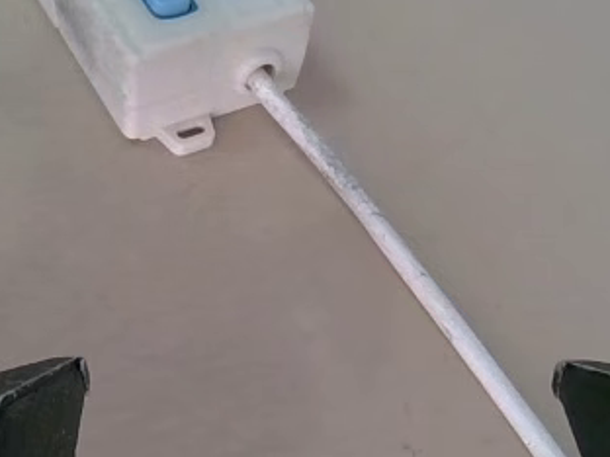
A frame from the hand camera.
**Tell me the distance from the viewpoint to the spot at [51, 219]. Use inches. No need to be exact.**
Looks like 8 in.

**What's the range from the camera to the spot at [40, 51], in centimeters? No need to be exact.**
Roughly 23 cm.

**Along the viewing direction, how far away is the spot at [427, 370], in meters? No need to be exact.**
About 0.20 m.

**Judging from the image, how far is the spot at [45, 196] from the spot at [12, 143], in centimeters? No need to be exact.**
I'd say 2 cm.

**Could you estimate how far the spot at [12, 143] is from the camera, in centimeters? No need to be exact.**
About 21 cm.

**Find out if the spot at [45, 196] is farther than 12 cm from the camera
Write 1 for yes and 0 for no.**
1

